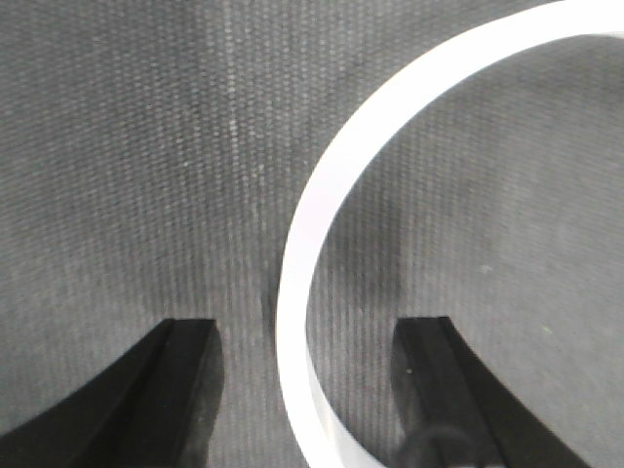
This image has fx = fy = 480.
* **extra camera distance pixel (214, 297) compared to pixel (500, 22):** 0.027m
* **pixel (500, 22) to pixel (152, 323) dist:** 0.111m
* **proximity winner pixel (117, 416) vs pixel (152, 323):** pixel (117, 416)
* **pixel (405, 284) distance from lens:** 0.131m
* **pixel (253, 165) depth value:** 0.120m
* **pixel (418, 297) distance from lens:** 0.132m
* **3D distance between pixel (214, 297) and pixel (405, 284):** 0.052m
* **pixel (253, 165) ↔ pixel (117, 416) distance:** 0.066m
